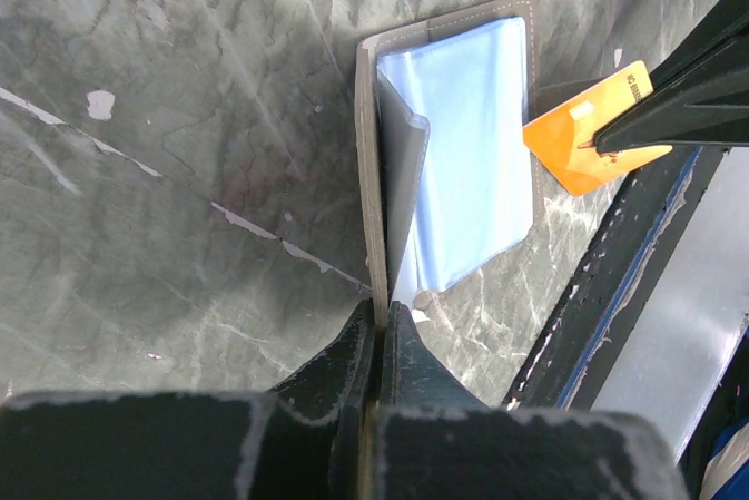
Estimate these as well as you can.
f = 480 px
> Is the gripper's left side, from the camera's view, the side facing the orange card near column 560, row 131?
No
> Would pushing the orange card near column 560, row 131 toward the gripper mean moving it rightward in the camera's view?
No
